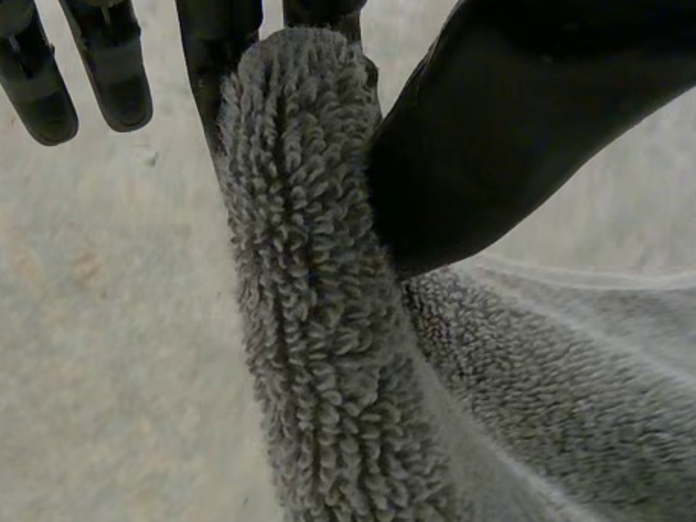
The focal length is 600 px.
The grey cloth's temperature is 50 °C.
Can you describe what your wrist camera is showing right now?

My black gripper fingers are holding a folded part of a grey, fluffy cloth. More of the cloth spreads out toward the lower right. Behind it is a pale, blurry surface.

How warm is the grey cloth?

50 °C

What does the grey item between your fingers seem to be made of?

Terry cloth fabric

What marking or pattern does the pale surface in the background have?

Faint, mottled blotches

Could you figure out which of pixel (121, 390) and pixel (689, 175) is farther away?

pixel (689, 175)

